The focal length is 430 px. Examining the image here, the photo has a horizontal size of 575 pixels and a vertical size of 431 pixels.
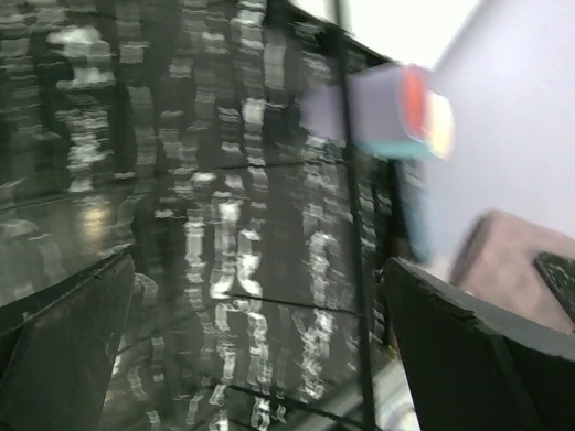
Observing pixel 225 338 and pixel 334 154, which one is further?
pixel 334 154

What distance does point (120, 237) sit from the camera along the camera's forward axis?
1.066 ft

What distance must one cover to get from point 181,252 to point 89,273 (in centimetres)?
26.3

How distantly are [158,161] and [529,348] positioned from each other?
12.68 inches

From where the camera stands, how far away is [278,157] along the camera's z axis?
1.598ft

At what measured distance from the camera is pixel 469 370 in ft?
0.302

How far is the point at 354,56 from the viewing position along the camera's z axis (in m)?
0.628

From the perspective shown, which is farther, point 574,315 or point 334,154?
point 334,154

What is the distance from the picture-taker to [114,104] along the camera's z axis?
31.7 cm

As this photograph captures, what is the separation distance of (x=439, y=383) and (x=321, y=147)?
47.3 cm

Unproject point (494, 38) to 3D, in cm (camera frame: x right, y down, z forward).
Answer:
(34.9, -29.9, 73.1)

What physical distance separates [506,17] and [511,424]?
0.805m

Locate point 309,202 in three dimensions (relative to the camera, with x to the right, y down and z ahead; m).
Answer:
(0.027, -0.017, 0.542)

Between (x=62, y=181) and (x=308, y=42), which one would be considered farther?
(x=308, y=42)

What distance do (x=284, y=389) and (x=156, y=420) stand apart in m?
0.187

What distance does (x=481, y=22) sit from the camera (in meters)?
0.740

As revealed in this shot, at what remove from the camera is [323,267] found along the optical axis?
0.575 m

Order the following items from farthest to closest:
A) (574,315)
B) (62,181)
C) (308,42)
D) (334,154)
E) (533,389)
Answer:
(334,154) → (308,42) → (574,315) → (62,181) → (533,389)

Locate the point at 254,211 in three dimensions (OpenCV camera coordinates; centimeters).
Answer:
(-3.5, -0.5, 45.5)

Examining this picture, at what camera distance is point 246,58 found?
0.438 meters

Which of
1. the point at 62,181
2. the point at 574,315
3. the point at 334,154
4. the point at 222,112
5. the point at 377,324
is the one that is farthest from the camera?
the point at 377,324

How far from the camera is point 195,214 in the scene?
15.25 inches

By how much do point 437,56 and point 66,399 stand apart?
0.820 metres
